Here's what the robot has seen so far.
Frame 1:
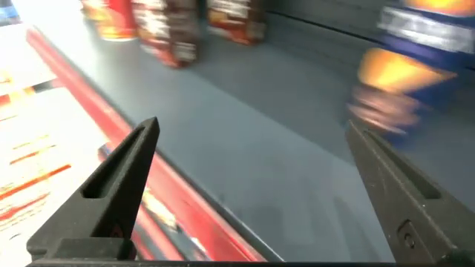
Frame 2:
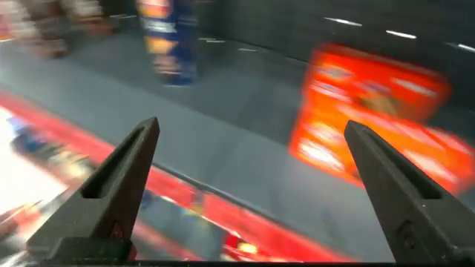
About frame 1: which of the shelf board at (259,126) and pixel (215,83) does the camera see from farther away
Pixel (215,83)
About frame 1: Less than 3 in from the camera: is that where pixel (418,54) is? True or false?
False
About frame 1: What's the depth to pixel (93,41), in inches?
18.1 in
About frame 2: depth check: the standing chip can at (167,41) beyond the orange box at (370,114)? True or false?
True
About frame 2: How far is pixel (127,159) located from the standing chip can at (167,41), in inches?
14.9 in
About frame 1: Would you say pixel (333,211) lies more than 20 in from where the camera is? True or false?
False
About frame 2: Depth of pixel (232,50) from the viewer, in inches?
20.8 in
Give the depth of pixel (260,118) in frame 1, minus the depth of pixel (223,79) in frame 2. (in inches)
-7.1 in
